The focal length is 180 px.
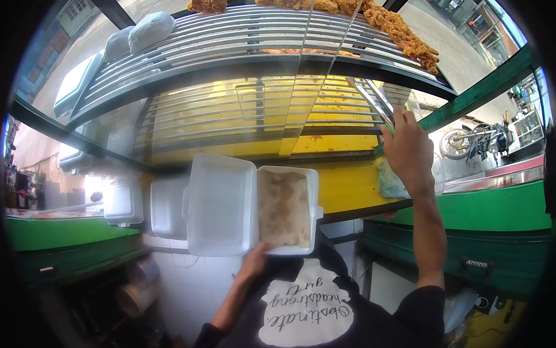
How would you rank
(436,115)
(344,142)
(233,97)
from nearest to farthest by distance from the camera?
1. (436,115)
2. (233,97)
3. (344,142)

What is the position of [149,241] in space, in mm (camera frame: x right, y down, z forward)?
(-982, 514, 1061)

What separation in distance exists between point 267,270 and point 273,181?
0.193 m

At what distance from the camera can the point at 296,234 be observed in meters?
0.387

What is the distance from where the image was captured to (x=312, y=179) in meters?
0.380

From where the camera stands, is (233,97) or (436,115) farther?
(233,97)

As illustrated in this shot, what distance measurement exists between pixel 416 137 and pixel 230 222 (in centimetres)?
37.1

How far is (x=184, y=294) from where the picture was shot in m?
1.169

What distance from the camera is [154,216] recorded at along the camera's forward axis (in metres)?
0.385

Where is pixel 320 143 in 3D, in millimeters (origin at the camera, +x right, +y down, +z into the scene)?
(112, -79, 466)

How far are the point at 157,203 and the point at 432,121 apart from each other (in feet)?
2.104

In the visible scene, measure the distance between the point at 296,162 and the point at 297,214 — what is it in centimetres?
13.7

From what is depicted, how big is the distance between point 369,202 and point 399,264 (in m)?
0.666

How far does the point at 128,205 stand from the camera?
373 mm

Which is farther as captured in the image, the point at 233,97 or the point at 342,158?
the point at 342,158

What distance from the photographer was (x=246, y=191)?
1.203 feet

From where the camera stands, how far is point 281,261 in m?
0.349

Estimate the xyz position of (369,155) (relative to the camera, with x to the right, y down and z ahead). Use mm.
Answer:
(272, -53, 493)

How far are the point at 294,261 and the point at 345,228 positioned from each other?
1.065 metres

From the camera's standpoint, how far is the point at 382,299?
843mm

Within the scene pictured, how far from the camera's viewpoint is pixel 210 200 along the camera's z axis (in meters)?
0.334

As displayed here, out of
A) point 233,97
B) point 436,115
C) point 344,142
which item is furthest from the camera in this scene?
point 344,142
